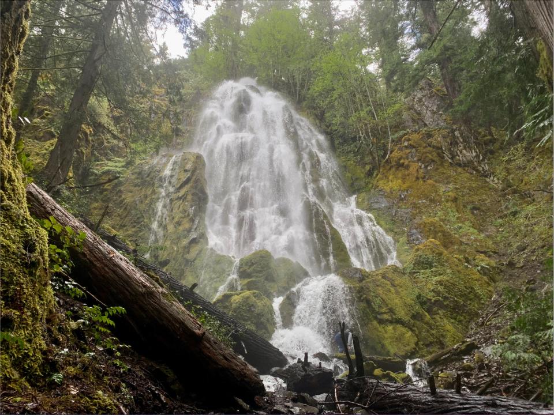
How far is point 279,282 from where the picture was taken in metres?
11.5

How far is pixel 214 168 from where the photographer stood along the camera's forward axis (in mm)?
18703

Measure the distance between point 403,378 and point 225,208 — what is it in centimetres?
1242

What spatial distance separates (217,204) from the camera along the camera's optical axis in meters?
17.0

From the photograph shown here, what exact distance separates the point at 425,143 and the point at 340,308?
1118 cm

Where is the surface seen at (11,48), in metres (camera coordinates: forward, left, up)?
(2.44, 2.17, 1.31)

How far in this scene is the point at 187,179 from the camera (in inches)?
616

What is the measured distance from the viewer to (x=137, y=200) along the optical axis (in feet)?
48.7

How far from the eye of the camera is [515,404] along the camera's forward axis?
9.78 feet

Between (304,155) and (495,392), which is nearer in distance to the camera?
(495,392)

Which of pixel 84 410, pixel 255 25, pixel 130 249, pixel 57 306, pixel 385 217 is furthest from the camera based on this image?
pixel 255 25

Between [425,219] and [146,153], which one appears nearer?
[425,219]

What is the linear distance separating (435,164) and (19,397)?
16.9 meters

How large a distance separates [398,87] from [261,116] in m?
9.80

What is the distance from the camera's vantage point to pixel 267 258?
1177cm

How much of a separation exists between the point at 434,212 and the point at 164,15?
12.8 meters

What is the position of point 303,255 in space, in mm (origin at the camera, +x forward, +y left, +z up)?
(14141, -1273, -2259)

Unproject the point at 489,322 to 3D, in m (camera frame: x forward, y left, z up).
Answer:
(7.06, -5.04, -2.73)

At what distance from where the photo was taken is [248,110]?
906 inches

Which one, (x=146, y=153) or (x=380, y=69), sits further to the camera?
(x=380, y=69)

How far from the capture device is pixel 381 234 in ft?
46.7

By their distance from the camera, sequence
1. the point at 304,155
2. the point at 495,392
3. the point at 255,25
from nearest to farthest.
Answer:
the point at 495,392 → the point at 304,155 → the point at 255,25

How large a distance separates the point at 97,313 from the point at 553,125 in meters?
5.78
